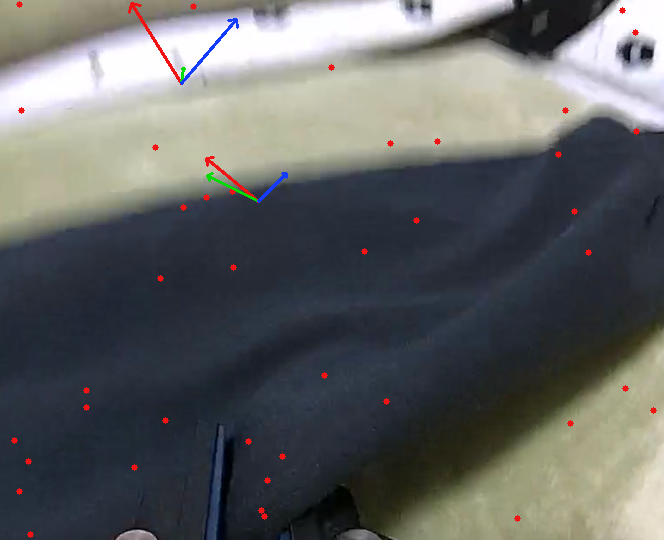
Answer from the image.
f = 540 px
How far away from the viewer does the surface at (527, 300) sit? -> 149 millimetres
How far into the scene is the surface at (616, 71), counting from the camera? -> 314 millimetres
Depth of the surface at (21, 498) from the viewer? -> 114 millimetres
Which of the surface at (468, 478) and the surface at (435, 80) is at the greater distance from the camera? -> the surface at (435, 80)
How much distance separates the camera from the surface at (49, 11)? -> 293 millimetres
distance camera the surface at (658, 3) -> 315 millimetres
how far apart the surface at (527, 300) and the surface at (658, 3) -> 326 millimetres
